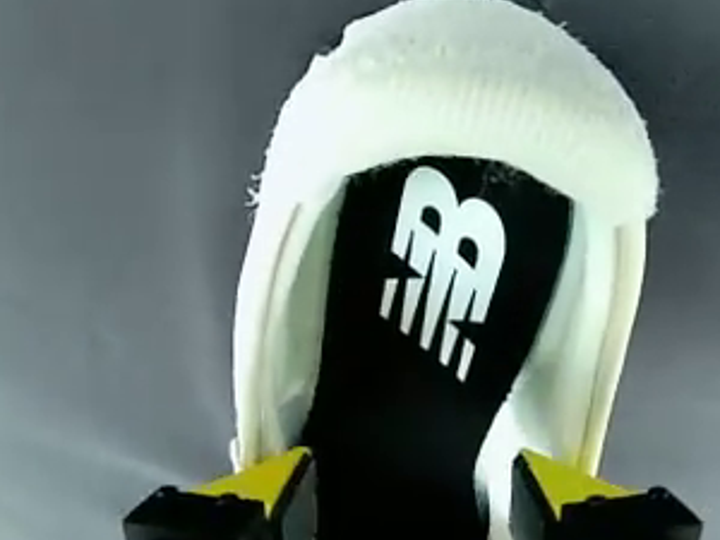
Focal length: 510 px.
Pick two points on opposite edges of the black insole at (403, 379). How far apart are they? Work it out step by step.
Actual span ~ 5.2 cm
Edge pixels: (322, 358), (500, 405)
Span in the image = sqrt((500 - 322)**2 + (405 - 358)**2) = 184 px
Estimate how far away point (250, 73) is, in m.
0.149
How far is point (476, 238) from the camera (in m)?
0.127
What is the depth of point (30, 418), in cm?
20.8
